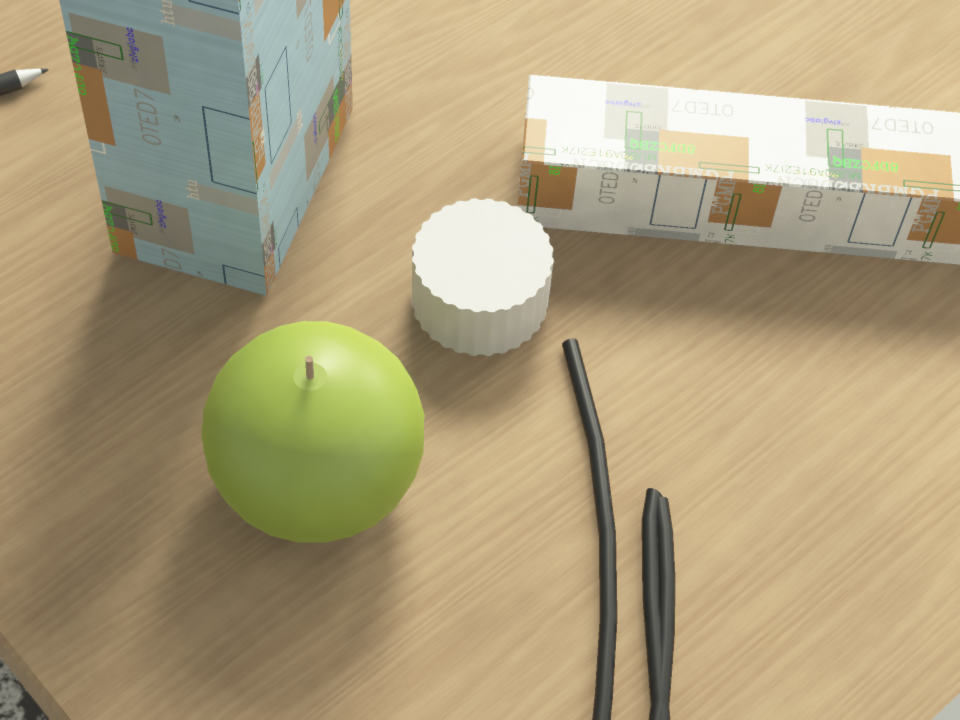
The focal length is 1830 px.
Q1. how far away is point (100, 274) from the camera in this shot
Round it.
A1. ~69 cm

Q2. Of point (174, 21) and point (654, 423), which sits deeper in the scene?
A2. Point (654, 423)

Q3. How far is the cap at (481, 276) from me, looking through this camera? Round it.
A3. ~66 cm

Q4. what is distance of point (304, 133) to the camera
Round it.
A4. ~67 cm

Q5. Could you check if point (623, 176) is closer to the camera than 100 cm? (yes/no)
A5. Yes

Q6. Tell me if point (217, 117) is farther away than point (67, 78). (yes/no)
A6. No

